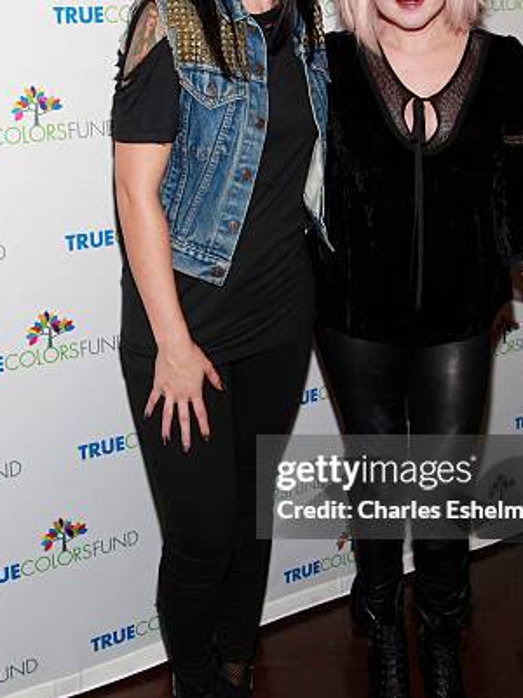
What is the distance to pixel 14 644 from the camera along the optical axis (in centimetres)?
234

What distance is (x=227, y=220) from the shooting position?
1.79 m

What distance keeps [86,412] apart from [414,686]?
3.04 feet

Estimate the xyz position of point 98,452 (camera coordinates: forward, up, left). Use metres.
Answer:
(2.34, -0.22, 0.35)

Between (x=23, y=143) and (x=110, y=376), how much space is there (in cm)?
53

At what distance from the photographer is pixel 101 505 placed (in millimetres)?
2375

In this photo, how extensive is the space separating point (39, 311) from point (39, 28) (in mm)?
551

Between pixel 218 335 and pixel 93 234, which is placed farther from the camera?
pixel 93 234

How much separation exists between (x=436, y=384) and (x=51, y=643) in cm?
103

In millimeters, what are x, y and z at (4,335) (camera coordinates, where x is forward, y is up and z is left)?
(2155, 26, 509)

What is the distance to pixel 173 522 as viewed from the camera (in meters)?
1.93

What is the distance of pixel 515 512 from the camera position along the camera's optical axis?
3.01 metres

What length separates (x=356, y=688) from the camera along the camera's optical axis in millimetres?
2401

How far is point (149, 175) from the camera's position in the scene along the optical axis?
1.69 m

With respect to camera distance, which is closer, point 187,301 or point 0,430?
point 187,301

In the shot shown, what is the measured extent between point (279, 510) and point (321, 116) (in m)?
1.13

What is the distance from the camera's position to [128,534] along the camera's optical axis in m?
2.43

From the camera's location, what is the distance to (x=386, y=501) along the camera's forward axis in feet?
7.26

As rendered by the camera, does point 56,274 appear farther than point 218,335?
Yes

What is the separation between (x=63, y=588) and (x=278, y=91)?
1.20 metres

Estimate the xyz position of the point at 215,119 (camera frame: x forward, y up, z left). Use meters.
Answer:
(1.72, 0.37, 0.07)
